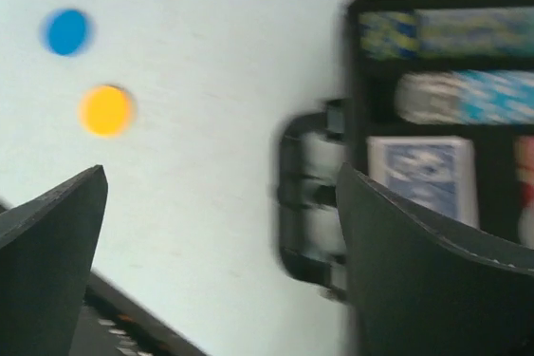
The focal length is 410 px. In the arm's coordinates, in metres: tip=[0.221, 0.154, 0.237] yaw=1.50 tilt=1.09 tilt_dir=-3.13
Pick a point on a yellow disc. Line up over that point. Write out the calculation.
Yellow disc: at (104, 108)
Spot straight below the gripper: (260, 195)
Gap right in the image ≈ -0.151 m
Gap up in the image ≈ 0.085 m
Image right, in the arm's axes = (cos(yaw), sin(yaw)) = (cos(1.50), sin(1.50)) = (0.071, 0.997)
Image up, in the arm's axes = (-sin(yaw), cos(yaw)) = (-0.997, 0.071)
Move = gap right · image right + gap up · image up = -0.151 · (0.071, 0.997) + 0.085 · (-0.997, 0.071) = (-0.095, -0.145) m
Target = tip + move = (0.221, 0.154) + (-0.095, -0.145) = (0.126, 0.009) m
Distance to move = √((-0.095)² + (-0.145)²) = 0.173 m
Already lined up (within 0.02 m)? 0.173 ≥ 0.02, so no
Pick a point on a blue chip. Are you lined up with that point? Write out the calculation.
Blue chip: at (68, 30)
Spot straight below the gripper: (260, 195)
Gap right in the image ≈ -0.195 m
Gap up in the image ≈ 0.169 m
Image right, in the arm's axes = (cos(yaw), sin(yaw)) = (cos(1.50), sin(1.50)) = (0.071, 0.997)
Image up, in the arm's axes = (-sin(yaw), cos(yaw)) = (-0.997, 0.071)
Move = gap right · image right + gap up · image up = -0.195 · (0.071, 0.997) + 0.169 · (-0.997, 0.071) = (-0.182, -0.182) m
Target = tip + move = (0.221, 0.154) + (-0.182, -0.182) = (0.039, -0.028) m
Distance to move = √((-0.182)² + (-0.182)²) = 0.257 m
Lined up (within 0.02 m)? 0.257 ≥ 0.02, so no
